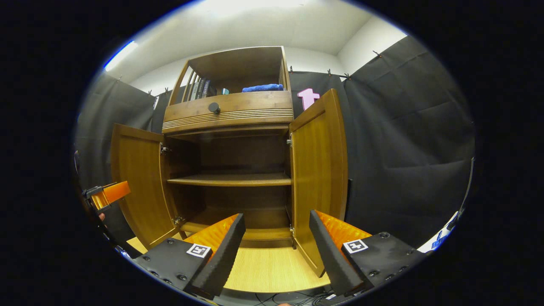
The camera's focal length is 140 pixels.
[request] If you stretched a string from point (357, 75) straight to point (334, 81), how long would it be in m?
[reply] approx. 0.252 m
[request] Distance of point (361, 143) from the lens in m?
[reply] approx. 0.893 m
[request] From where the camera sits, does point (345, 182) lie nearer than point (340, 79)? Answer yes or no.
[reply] yes
